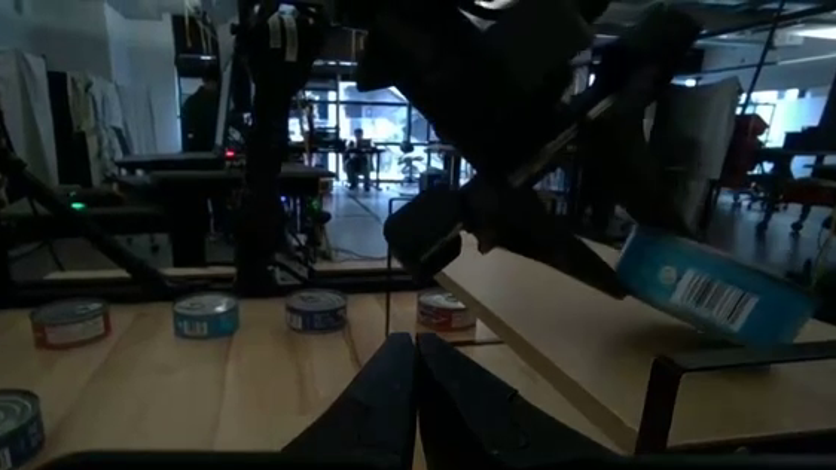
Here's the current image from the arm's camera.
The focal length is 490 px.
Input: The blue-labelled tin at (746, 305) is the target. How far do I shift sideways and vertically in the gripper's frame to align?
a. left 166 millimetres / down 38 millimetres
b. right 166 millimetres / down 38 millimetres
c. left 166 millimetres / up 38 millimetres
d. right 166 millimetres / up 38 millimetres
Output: b
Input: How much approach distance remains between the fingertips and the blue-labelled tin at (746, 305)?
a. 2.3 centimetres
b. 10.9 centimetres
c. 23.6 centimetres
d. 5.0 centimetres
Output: b
